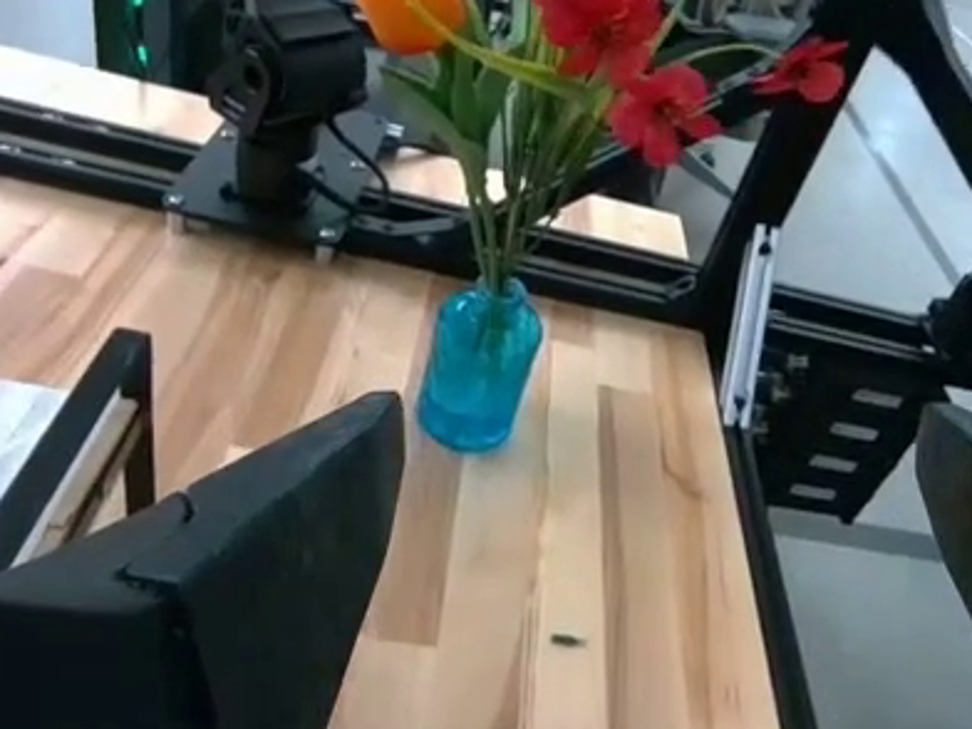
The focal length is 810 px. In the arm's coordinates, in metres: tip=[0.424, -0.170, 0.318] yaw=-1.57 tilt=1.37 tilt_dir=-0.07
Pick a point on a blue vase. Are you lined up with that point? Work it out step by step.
Blue vase: pixel (479, 368)
Where the gripper would land if it went straight down: below the picture
Offset right in the picture ≈ -0.016 m
Offset up in the picture ≈ 0.298 m
Picture right, in the arm's axes = (cos(yaw), sin(yaw)) = (cos(-1.57), sin(-1.57)) = (0.001, -1.000)
Picture up, in the arm's axes = (-sin(yaw), cos(yaw)) = (1.000, 0.001)
Move = offset right × picture right + offset up × picture up = -0.016 × (0.001, -1.000) + 0.298 × (1.000, 0.001) = (0.298, 0.016) m
New position = tip + move = (0.424, -0.170) + (0.298, 0.016) = (0.722, -0.154) m
Length of the move = √(0.298² + 0.016²) = 0.298 m
Lined up (within 0.02 m)? 0.298 ≥ 0.02, so no
